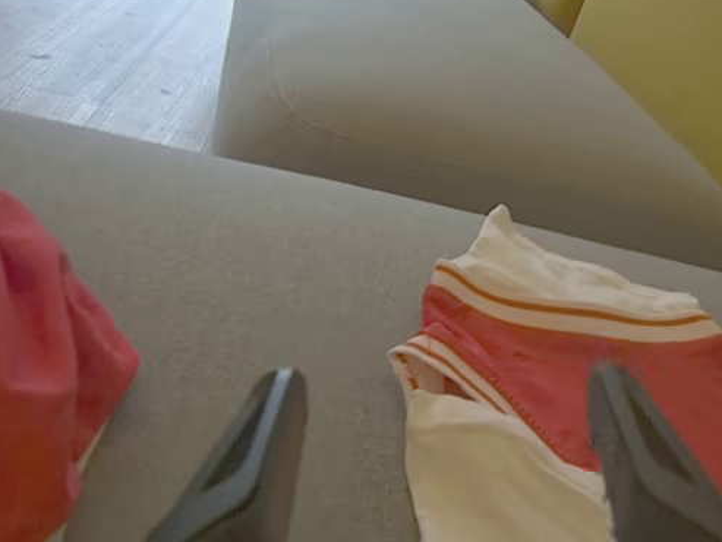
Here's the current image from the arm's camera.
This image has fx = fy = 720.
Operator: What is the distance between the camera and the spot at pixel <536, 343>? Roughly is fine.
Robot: 32 cm
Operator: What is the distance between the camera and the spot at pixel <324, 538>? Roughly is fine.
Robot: 22 cm
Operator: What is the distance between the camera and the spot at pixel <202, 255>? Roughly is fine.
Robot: 33 cm
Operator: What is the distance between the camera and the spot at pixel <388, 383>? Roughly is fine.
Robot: 29 cm
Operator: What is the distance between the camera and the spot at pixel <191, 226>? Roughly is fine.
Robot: 35 cm
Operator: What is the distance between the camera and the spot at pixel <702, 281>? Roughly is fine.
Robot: 48 cm
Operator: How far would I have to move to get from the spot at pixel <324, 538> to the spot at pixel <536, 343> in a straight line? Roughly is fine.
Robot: 15 cm
